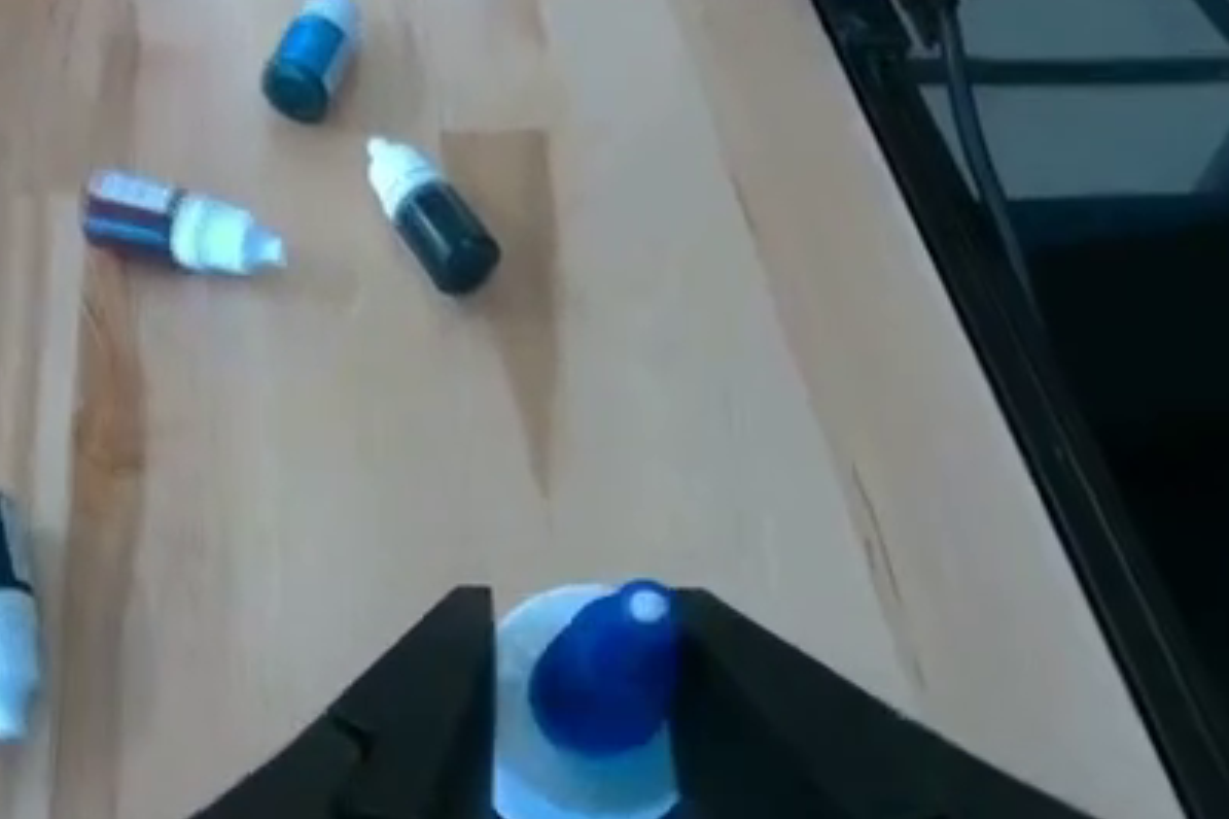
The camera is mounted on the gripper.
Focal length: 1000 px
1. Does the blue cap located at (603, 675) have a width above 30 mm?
no
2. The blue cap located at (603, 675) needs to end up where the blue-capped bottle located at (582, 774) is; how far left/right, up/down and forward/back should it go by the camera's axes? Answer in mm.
left 2 mm / down 11 mm / forward 7 mm
